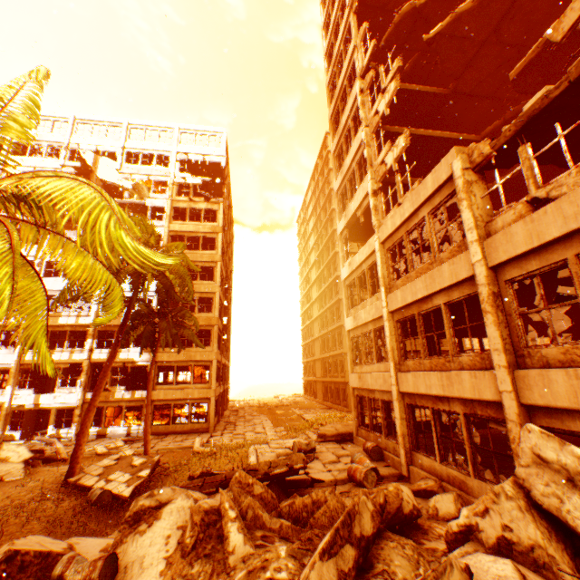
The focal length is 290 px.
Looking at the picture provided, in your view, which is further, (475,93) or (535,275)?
(475,93)

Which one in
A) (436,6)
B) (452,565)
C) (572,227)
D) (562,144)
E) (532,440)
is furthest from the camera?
(436,6)

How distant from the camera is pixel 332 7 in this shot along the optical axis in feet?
69.7

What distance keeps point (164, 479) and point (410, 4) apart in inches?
972

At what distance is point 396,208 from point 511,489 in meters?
9.62

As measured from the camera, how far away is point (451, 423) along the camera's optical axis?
15.7 metres

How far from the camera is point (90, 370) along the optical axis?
23406mm

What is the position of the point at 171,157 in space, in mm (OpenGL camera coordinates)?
(-12164, 13656, -29828)

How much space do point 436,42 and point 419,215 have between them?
9.94m

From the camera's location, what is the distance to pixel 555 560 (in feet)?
10.9

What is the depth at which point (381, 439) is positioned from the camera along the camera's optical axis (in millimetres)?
12258

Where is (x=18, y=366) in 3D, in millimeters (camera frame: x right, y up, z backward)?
(-21044, -5937, -22484)

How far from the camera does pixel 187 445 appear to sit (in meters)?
18.4

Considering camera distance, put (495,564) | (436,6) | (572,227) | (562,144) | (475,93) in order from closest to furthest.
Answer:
(495,564) → (572,227) → (562,144) → (436,6) → (475,93)

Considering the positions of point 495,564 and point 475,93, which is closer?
point 495,564

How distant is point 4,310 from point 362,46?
62.5 feet

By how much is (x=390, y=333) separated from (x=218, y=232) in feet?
69.8

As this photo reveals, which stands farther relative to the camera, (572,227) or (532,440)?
(572,227)

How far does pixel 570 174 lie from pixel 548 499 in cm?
532

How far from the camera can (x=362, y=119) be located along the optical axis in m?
14.5

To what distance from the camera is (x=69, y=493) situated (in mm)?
11430

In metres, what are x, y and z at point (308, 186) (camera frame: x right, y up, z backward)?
(3.34, 18.63, -52.06)

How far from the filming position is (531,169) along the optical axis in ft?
19.8
